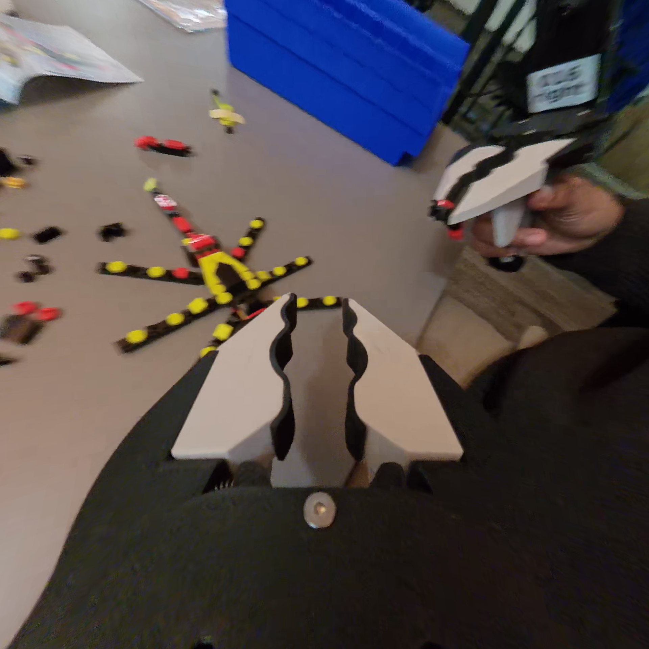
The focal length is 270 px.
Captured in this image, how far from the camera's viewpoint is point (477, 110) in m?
2.59

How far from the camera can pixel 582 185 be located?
22.1 centimetres

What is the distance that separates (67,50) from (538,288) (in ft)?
6.72

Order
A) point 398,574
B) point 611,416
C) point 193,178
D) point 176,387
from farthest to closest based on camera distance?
point 193,178
point 611,416
point 176,387
point 398,574

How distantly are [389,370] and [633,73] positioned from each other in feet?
7.87

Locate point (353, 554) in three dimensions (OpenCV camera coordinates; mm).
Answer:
(5, 38, 45)

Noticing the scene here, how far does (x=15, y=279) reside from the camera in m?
0.17

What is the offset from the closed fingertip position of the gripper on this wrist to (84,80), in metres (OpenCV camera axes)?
(-0.238, -0.227, 0.117)

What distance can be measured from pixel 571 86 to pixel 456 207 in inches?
6.02

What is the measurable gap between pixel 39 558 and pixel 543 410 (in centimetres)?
31.7

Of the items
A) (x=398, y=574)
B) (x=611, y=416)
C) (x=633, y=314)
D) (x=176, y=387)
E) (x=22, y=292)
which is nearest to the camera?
(x=398, y=574)

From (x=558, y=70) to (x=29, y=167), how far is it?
1.335 feet

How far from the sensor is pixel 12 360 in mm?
153

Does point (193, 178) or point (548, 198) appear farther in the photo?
point (193, 178)

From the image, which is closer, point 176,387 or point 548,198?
point 176,387

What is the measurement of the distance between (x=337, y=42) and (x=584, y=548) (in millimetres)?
469

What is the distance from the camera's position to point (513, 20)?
5.513 feet

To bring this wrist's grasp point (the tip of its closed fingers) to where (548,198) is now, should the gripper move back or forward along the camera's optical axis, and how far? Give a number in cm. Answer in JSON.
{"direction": "forward", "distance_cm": 4.3}

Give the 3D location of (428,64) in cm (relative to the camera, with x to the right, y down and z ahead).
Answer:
(16.3, -40.7, 42.6)

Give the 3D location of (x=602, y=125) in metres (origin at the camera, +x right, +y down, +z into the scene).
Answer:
(0.188, -0.135, 0.184)

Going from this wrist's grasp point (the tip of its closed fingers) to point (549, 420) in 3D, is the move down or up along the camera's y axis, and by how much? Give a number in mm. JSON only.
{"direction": "down", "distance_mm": 87}

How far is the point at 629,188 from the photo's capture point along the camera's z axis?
118.56 inches

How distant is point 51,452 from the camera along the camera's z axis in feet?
0.46

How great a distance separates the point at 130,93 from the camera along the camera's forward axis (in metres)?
0.28

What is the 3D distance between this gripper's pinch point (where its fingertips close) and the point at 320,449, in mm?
102

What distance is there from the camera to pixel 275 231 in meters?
0.26

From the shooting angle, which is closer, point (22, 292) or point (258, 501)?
point (258, 501)
